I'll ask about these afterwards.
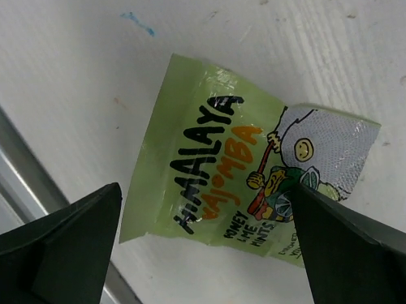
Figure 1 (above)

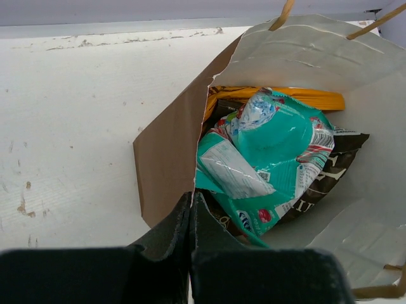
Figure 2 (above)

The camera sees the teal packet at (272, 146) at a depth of 21 cm.
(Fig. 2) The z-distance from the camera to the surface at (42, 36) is 35 cm.
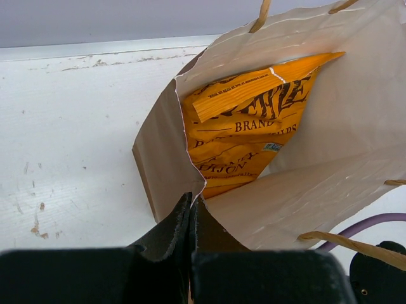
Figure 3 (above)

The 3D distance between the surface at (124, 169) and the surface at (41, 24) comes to 22 cm.
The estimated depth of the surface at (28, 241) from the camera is 31 cm.
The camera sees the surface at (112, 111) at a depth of 37 cm.
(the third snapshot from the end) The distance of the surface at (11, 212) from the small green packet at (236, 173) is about 12 cm.
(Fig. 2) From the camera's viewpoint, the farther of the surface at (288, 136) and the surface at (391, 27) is the surface at (391, 27).
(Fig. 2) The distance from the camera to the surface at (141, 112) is 38 cm.
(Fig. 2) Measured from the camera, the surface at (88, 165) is 35 cm away.
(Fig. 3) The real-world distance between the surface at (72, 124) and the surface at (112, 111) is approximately 6 cm.
